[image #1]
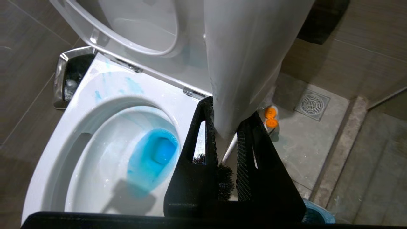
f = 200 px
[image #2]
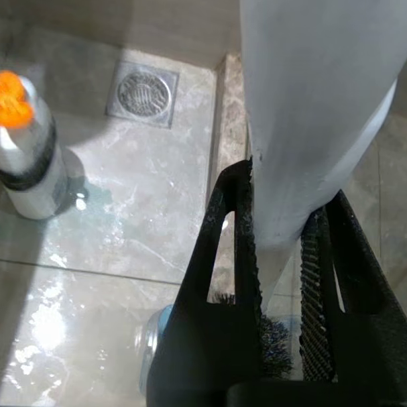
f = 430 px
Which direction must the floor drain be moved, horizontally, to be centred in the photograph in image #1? Left
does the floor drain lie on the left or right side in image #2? Left
